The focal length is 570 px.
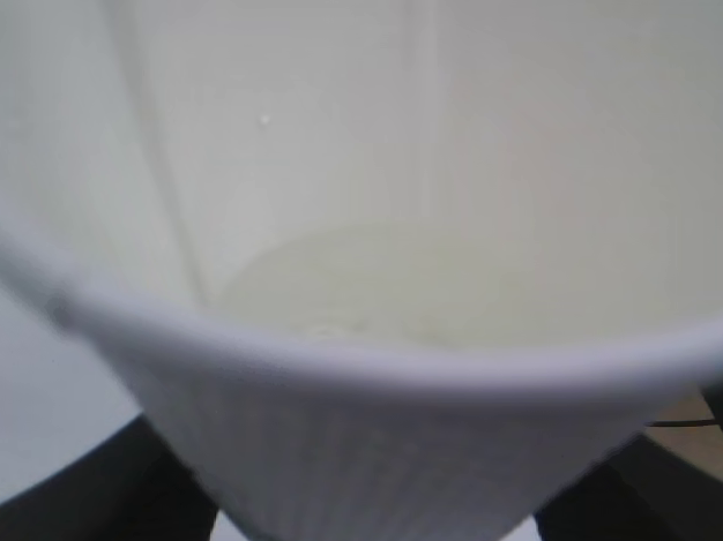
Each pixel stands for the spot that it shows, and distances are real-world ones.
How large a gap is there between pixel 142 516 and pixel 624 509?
0.061 metres

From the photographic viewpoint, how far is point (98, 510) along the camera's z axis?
0.229 ft

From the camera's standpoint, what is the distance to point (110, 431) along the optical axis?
316 mm

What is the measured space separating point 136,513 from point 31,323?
346mm

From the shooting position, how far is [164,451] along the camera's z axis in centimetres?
8.6

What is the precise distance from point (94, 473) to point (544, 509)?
7.2cm

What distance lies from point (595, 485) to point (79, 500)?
6.9 cm

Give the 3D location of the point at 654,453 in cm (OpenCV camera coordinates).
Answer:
(4.1, 2.6, 8.2)

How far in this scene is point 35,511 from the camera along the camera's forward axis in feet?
0.230

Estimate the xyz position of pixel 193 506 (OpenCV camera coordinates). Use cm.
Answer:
(-2.7, 3.9, 9.5)

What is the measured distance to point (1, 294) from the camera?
0.384 m

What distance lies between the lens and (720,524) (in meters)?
0.065

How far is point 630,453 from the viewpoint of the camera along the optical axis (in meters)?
0.084

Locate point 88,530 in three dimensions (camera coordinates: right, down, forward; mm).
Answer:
(-30, 29, 65)

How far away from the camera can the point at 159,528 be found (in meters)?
0.081

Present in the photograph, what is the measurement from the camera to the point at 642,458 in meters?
0.083

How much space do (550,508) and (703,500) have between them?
3.1cm
